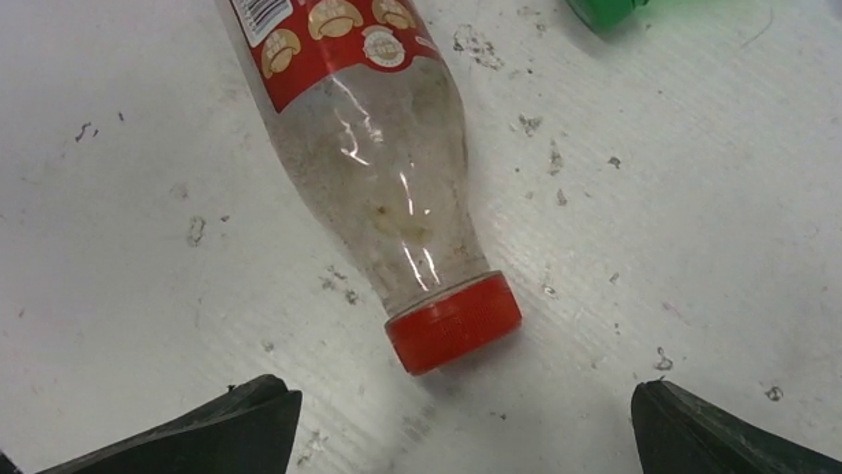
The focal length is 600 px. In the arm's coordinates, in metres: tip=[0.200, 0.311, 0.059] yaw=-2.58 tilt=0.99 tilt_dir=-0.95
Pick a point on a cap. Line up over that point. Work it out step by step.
Cap: pixel (441, 332)
Where the gripper would land: (481, 390)
Error right in the image ≈ -0.008 m
Error up in the image ≈ 0.017 m
Image right, in the arm's axes = (cos(yaw), sin(yaw)) = (cos(-2.58), sin(-2.58)) = (-0.846, -0.533)
Image up, in the arm's axes = (-sin(yaw), cos(yaw)) = (0.533, -0.846)
Move = error right × image right + error up × image up = -0.008 × (-0.846, -0.533) + 0.017 × (0.533, -0.846) = (0.016, -0.010) m
Goal = tip + move = (0.200, 0.311) + (0.016, -0.010) = (0.216, 0.301) m
Length of the move = √(0.016² + (-0.010)²) = 0.019 m
Already lined up (within 0.02 m)? 0.019 < 0.02, so yes
